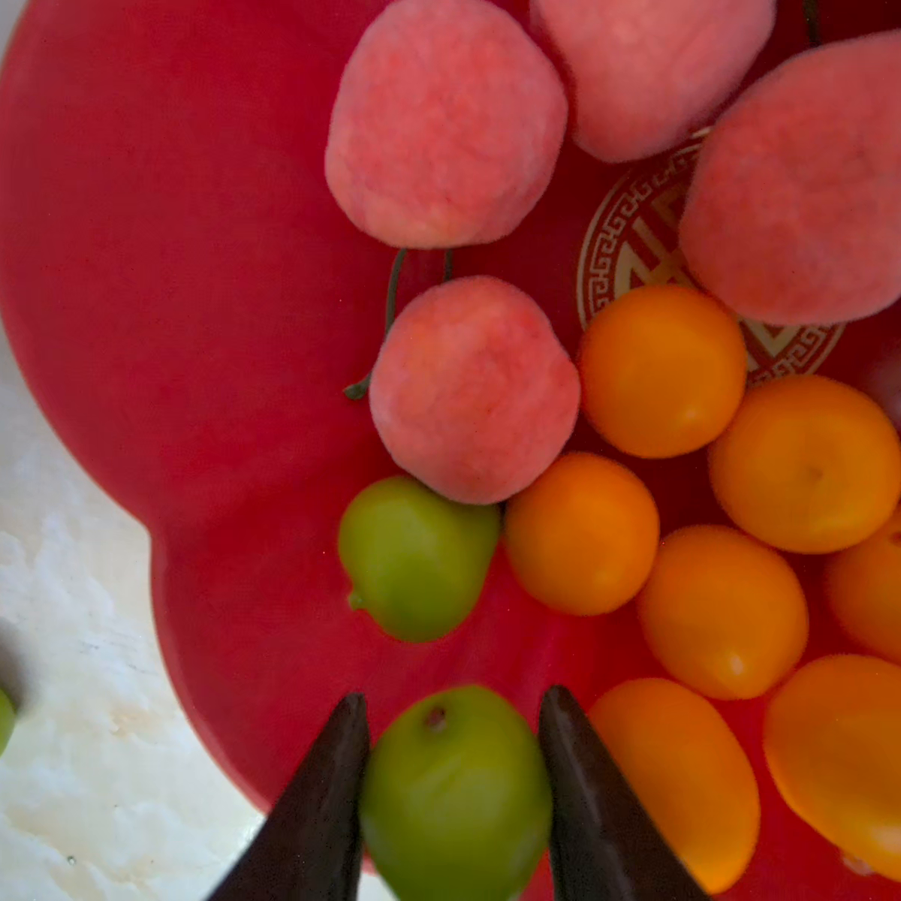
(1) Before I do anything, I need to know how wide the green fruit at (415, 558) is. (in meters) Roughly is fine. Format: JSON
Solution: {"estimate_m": 0.03}
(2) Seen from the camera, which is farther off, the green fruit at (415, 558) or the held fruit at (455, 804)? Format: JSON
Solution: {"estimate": "green fruit"}
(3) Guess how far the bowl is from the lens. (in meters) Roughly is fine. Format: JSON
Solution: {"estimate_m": 0.09}
